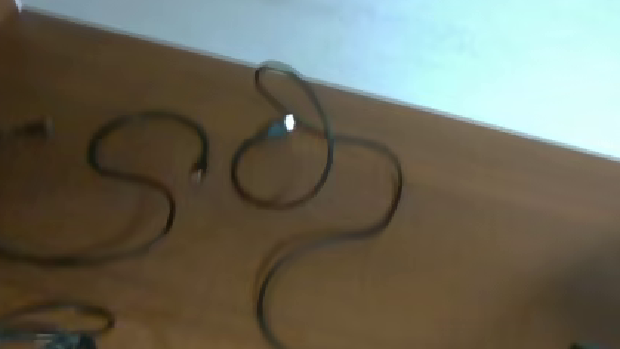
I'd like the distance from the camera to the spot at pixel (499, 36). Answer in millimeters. 627
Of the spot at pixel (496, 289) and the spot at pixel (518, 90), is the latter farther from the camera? Yes
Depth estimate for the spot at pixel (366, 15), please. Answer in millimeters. 652
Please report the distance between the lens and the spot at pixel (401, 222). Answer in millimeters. 598
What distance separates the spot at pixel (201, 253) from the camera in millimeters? 538
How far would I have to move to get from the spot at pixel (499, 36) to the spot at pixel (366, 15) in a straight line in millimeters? 179
